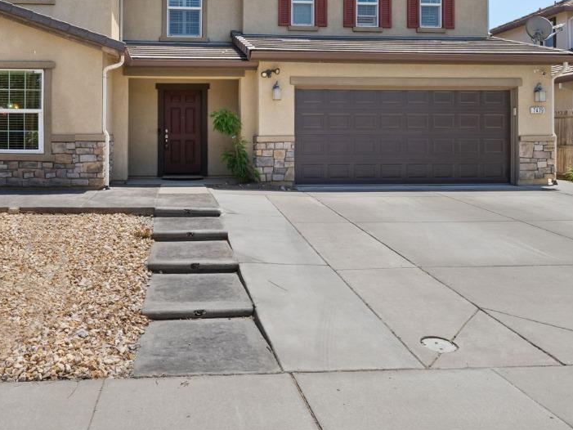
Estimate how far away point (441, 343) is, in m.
4.457
